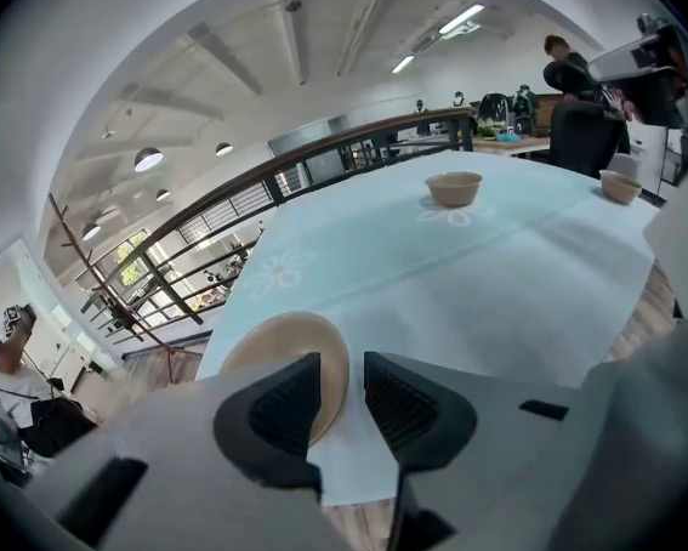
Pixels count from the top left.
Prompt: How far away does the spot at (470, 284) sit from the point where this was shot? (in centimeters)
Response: 18.3 centimeters

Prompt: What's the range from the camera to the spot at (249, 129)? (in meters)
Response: 4.195 meters

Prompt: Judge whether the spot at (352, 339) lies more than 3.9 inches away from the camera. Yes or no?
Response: yes

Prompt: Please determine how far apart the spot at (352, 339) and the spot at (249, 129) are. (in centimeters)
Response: 665.7 centimeters

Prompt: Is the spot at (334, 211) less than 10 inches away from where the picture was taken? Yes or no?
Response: no

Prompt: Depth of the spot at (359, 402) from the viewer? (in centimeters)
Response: 13.5 centimeters

